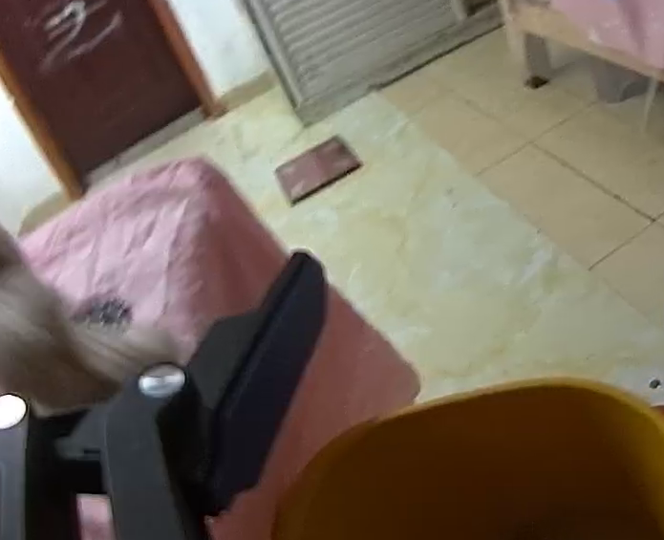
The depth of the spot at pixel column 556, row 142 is 1481 mm.
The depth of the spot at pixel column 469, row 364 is 1138 mm.
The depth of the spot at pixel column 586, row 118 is 1496 mm.
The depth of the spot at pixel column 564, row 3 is 1287 mm.
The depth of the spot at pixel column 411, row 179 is 1671 mm.
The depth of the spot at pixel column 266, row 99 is 2593 mm.
